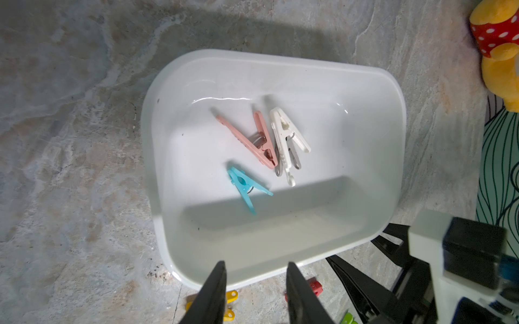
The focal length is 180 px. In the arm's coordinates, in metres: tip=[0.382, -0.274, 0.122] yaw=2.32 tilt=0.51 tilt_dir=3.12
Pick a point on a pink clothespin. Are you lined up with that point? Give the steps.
Pink clothespin: pixel (263, 152)
Where the gripper would land: (219, 203)
Gap right in the image ≈ 0.048 m
Gap up in the image ≈ 0.051 m
Image right, in the arm's axes = (cos(yaw), sin(yaw)) = (cos(2.32), sin(2.32)) = (-0.681, 0.732)
Image up, in the arm's axes = (-sin(yaw), cos(yaw)) = (-0.732, -0.681)
Move = gap right × image right + gap up × image up = 0.048 × (-0.681, 0.732) + 0.051 × (-0.732, -0.681) = (-0.070, 0.000) m
New position = tip + move = (0.382, -0.274) + (-0.070, 0.000) = (0.312, -0.274) m
Length of the move = √((-0.070)² + 0.000²) = 0.070 m
Lined up (within 0.02 m)? 0.070 ≥ 0.02, so no
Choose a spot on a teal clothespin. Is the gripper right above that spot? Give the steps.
Teal clothespin: pixel (240, 180)
Where the gripper would land: (219, 203)
Gap right in the image ≈ 0.022 m
Gap up in the image ≈ 0.023 m
Image right, in the arm's axes = (cos(yaw), sin(yaw)) = (cos(2.32), sin(2.32)) = (-0.681, 0.732)
Image up, in the arm's axes = (-sin(yaw), cos(yaw)) = (-0.732, -0.681)
Move = gap right × image right + gap up × image up = 0.022 × (-0.681, 0.732) + 0.023 × (-0.732, -0.681) = (-0.032, 0.000) m
New position = tip + move = (0.382, -0.274) + (-0.032, 0.000) = (0.350, -0.274) m
Length of the move = √((-0.032)² + 0.000²) = 0.032 m
Lined up (within 0.02 m)? 0.032 ≥ 0.02, so no
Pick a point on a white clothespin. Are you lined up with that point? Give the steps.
White clothespin: pixel (285, 131)
Where the gripper would land: (219, 203)
Gap right in the image ≈ 0.067 m
Gap up in the image ≈ 0.072 m
Image right, in the arm's axes = (cos(yaw), sin(yaw)) = (cos(2.32), sin(2.32)) = (-0.681, 0.732)
Image up, in the arm's axes = (-sin(yaw), cos(yaw)) = (-0.732, -0.681)
Move = gap right × image right + gap up × image up = 0.067 × (-0.681, 0.732) + 0.072 × (-0.732, -0.681) = (-0.098, 0.000) m
New position = tip + move = (0.382, -0.274) + (-0.098, 0.000) = (0.284, -0.274) m
Length of the move = √((-0.098)² + 0.000²) = 0.098 m
Lined up (within 0.02 m)? 0.098 ≥ 0.02, so no
